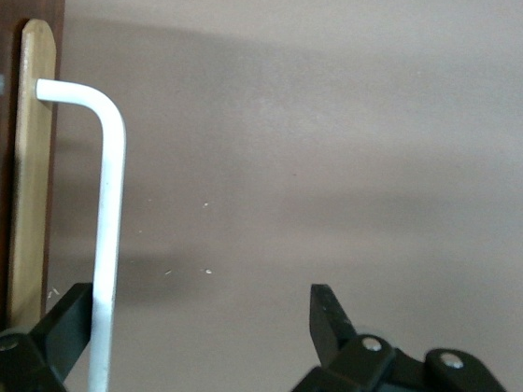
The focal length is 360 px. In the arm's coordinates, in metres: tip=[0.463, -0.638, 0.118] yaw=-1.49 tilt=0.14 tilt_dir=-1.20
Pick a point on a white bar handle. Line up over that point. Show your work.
White bar handle: at (49, 91)
Where the gripper would land: (192, 242)
Offset right in the image ≈ -0.056 m
Offset up in the image ≈ 0.094 m
Image right, in the arm's axes = (cos(yaw), sin(yaw)) = (cos(-1.49), sin(-1.49)) = (0.081, -0.997)
Image up, in the arm's axes = (-sin(yaw), cos(yaw)) = (0.997, 0.081)
Move = offset right × image right + offset up × image up = -0.056 × (0.081, -0.997) + 0.094 × (0.997, 0.081) = (0.089, 0.063) m
Goal = tip + move = (0.463, -0.638) + (0.089, 0.063) = (0.552, -0.575) m
Distance to move = √(0.089² + 0.063²) = 0.109 m
Already lined up (within 0.02 m)? 0.109 ≥ 0.02, so no
